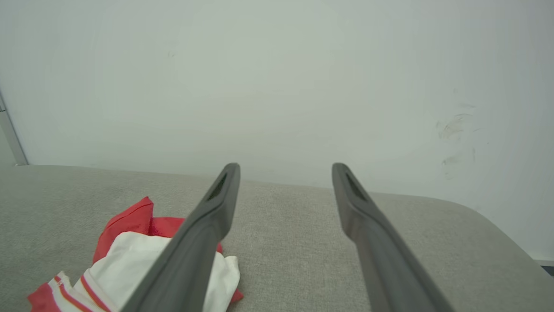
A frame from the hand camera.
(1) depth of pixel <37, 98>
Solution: about 71.5 cm
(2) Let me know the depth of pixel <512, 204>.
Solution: about 59.7 cm
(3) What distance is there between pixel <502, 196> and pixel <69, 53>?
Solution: about 127.5 cm
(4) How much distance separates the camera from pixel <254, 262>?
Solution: about 27.6 cm
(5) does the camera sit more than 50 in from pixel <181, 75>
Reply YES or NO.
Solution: NO
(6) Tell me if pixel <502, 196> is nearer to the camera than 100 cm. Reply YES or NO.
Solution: YES
